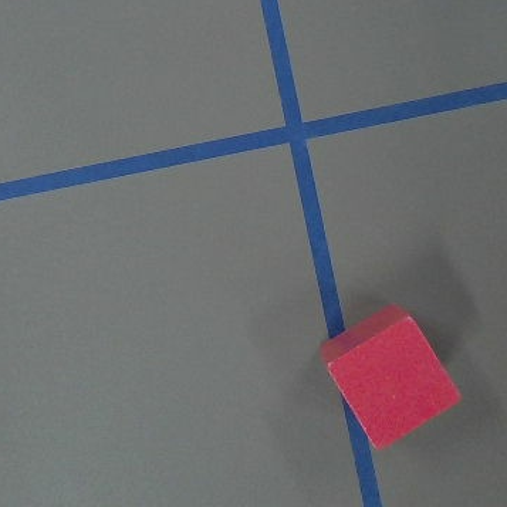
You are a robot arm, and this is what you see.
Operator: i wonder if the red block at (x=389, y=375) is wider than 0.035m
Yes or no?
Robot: yes
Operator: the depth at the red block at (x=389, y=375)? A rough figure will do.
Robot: about 13in
